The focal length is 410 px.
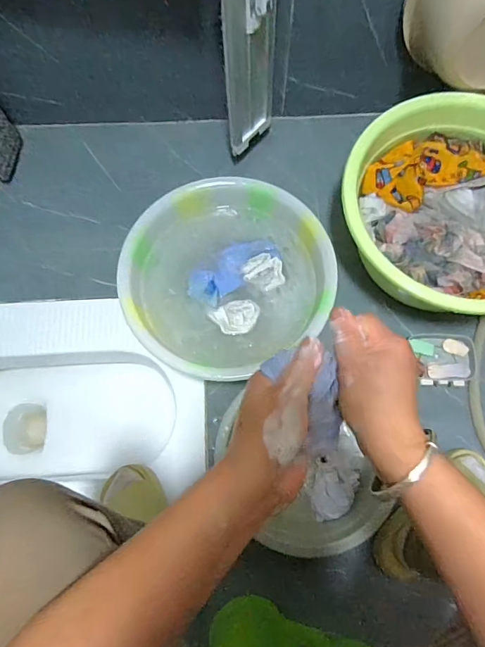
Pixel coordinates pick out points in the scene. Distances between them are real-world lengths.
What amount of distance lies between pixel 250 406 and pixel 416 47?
77.7 centimetres

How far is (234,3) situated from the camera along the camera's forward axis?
629 millimetres

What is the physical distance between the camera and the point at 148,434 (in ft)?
3.220

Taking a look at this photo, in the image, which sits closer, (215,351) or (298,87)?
(215,351)

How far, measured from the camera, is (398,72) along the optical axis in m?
0.842

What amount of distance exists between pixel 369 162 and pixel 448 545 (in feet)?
2.173

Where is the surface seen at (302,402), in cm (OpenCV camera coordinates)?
(4.1, 5.4, 27.4)

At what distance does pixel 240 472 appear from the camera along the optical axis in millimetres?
257

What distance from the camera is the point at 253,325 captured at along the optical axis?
0.726 m

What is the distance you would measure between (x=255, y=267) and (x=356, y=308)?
0.702ft

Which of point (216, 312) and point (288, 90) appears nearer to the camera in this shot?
point (216, 312)

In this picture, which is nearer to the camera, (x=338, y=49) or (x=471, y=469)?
(x=471, y=469)

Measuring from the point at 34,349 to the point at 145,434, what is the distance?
1.014 ft

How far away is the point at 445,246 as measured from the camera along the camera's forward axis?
2.286 ft

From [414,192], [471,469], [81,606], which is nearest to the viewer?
[81,606]

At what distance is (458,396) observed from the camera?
71.9 centimetres

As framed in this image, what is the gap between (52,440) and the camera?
919mm

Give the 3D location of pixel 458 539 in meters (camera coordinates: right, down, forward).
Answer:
(0.135, 0.135, 0.241)

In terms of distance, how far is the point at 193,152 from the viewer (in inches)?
35.83

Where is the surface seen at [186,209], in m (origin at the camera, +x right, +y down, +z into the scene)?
(-0.096, -0.198, 0.751)

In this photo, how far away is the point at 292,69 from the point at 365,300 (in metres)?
0.481

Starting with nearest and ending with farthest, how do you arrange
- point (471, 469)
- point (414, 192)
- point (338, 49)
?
point (471, 469)
point (414, 192)
point (338, 49)

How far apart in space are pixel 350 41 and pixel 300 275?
18.09 inches
